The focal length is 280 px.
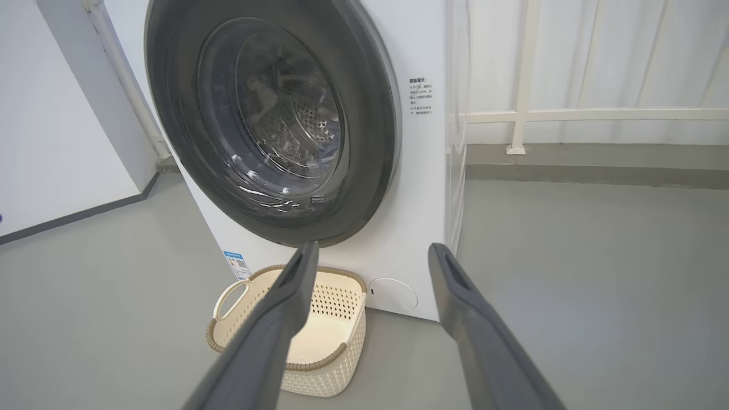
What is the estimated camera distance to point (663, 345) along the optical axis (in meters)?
0.477

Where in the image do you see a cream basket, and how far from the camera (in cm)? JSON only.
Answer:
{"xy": [341, 364], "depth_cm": 43.8}

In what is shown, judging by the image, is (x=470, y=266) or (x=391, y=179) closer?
(x=391, y=179)

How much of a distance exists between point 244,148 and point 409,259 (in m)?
0.408

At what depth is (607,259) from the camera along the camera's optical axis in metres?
0.684

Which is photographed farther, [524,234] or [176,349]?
[524,234]

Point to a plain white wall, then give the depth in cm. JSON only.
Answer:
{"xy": [57, 142], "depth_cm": 127.1}

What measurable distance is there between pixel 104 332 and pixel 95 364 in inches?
4.21

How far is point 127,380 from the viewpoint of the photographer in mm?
582

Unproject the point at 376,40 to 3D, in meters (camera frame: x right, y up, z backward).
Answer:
(0.014, 0.192, -0.325)

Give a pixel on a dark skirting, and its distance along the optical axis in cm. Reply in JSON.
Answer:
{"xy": [74, 216], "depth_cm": 142.0}

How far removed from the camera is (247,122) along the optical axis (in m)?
0.589

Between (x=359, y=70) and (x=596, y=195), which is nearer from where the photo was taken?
(x=359, y=70)

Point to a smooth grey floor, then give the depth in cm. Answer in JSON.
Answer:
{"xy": [598, 284], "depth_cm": 62.4}

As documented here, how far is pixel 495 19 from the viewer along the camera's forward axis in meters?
0.951

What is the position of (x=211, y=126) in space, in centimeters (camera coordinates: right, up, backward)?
(-29.7, 15.1, -54.0)

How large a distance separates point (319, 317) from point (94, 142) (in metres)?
1.513

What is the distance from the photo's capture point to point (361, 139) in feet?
1.264

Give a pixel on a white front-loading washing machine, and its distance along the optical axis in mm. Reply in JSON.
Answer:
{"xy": [421, 188], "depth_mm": 434}

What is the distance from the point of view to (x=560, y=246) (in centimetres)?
75.4

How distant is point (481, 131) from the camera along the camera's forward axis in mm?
1173

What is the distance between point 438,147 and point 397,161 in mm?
63
